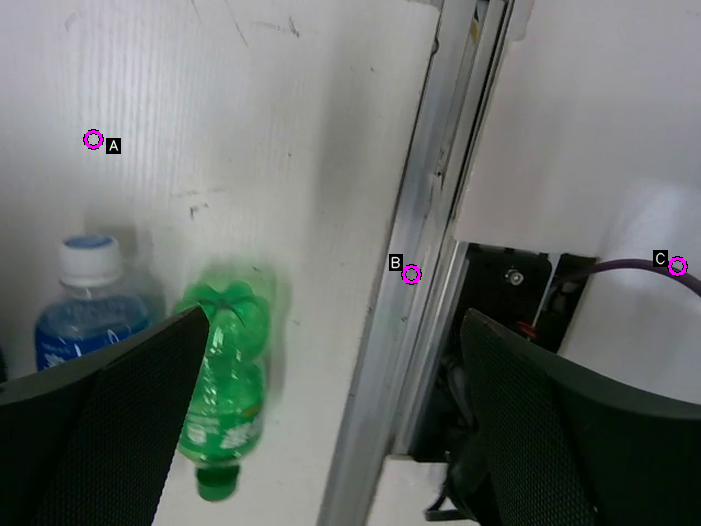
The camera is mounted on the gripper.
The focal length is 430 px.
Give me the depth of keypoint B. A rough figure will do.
32 cm.
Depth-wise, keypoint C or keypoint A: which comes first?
Keypoint A.
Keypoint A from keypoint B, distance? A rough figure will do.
22 cm.
